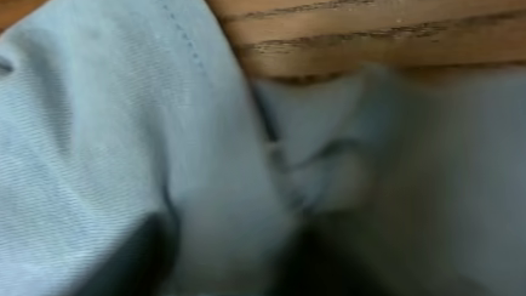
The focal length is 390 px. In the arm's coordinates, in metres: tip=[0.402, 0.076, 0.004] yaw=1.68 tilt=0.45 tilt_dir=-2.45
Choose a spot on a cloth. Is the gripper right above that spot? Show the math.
Cloth: at (16, 155)
Where the gripper would land: (225, 229)
Offset right in the image ≈ -0.067 m
Offset up in the image ≈ 0.013 m
Image right, in the arm's axes = (cos(yaw), sin(yaw)) = (cos(1.68), sin(1.68)) = (-0.109, 0.994)
Image up, in the arm's axes = (-sin(yaw), cos(yaw)) = (-0.994, -0.109)
Move = offset right × image right + offset up × image up = -0.067 × (-0.109, 0.994) + 0.013 × (-0.994, -0.109) = (-0.006, -0.068) m
Target = tip + move = (0.402, 0.076) + (-0.006, -0.068) = (0.396, 0.008) m
Length of the move = √((-0.006)² + (-0.068)²) = 0.068 m
Lined up (within 0.02 m)? 0.068 ≥ 0.02, so no
